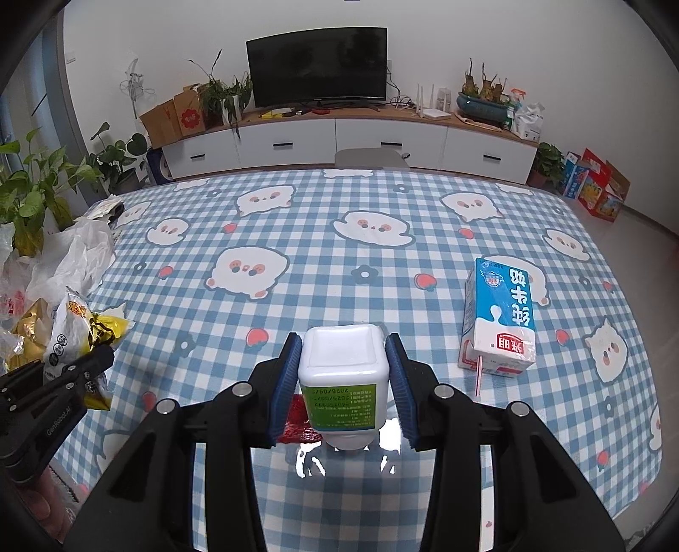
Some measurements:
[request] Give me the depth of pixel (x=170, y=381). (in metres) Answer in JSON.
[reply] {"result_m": 0.209}
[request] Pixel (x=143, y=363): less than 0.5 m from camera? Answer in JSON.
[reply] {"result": true}
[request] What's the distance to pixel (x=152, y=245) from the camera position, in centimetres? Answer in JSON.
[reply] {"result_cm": 35.0}
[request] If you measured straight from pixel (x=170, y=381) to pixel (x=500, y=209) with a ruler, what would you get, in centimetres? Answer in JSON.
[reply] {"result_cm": 52.5}
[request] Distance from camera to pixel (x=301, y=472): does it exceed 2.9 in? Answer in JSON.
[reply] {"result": true}
